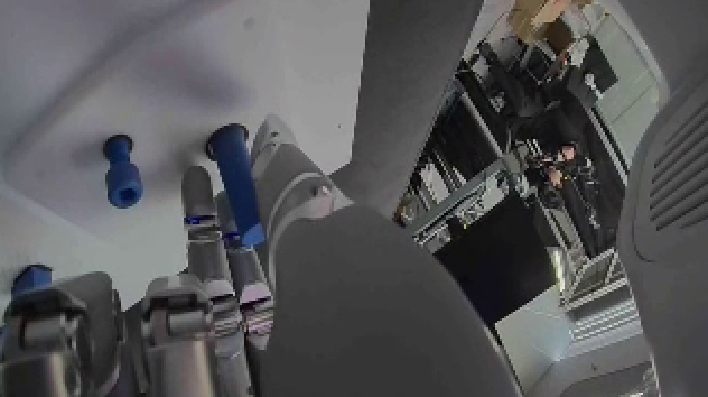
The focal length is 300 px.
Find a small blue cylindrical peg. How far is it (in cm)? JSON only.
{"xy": [124, 185], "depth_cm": 9.4}
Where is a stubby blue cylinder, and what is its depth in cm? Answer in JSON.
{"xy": [225, 146], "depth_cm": 12.8}
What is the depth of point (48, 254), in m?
0.117
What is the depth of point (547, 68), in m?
2.028
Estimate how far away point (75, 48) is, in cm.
6.7
